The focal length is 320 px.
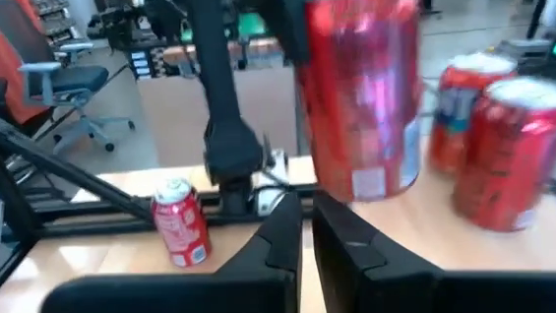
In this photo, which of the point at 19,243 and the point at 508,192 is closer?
the point at 508,192

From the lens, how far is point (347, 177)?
0.605 ft

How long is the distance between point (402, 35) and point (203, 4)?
0.31 meters

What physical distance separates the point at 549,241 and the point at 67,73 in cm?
292.4

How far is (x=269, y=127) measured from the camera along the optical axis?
1.86 m

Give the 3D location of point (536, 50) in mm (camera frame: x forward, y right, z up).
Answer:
(3243, 2605, 1065)

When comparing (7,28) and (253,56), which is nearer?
(253,56)

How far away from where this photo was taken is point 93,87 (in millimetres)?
2284

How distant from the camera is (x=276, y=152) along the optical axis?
0.68m

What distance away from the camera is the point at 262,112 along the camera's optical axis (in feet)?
5.96

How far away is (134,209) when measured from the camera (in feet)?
1.66

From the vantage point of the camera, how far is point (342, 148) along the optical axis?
179 millimetres

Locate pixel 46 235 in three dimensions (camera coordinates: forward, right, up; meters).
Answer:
(0.533, -0.394, -0.135)

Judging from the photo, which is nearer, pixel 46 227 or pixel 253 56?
pixel 46 227

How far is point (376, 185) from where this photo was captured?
7.12 inches

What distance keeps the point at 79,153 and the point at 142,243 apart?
235.1 cm

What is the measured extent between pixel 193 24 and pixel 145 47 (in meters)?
1.55

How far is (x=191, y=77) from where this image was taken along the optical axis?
1.73 meters

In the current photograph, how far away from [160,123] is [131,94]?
6.137ft

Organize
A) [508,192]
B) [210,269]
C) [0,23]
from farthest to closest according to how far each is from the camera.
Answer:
[0,23] → [210,269] → [508,192]

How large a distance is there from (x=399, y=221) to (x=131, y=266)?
15.29 inches

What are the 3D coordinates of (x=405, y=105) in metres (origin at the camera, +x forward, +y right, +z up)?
(0.167, 0.066, 0.026)

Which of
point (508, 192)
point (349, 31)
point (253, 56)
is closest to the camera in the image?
point (349, 31)
